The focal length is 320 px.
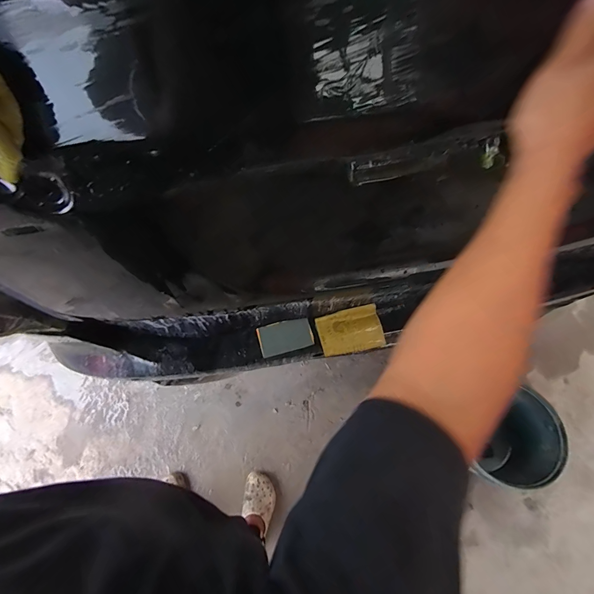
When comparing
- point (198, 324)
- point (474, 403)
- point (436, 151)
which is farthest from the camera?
point (198, 324)

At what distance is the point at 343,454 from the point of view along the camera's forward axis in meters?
0.213

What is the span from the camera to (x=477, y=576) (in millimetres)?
1052

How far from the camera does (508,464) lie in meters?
1.053

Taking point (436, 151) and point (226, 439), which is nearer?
point (436, 151)

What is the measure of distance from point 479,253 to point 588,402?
4.833ft

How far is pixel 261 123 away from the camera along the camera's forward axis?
0.280 m

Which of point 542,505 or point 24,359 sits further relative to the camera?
point 24,359

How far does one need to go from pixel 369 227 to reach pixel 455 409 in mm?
276

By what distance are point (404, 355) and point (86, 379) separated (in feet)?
4.839

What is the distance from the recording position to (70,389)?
1327 millimetres

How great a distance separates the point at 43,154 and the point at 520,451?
136.1 cm

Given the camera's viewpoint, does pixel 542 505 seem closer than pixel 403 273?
No

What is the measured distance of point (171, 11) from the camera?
0.220 m

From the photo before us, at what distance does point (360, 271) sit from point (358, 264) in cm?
1.6

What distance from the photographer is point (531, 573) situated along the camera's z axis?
3.519 feet

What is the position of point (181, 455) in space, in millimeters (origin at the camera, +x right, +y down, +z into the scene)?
(-440, 602, 1223)

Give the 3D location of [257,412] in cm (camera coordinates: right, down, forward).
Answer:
(-15.6, 45.9, 128.2)

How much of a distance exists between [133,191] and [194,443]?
3.885 ft

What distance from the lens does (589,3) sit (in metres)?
0.234

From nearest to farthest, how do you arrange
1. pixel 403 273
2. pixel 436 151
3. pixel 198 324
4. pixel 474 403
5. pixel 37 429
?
pixel 474 403, pixel 436 151, pixel 403 273, pixel 198 324, pixel 37 429

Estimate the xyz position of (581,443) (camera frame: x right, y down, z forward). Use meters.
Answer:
(1.061, 0.547, 1.201)

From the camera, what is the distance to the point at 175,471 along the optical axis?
120.2 cm
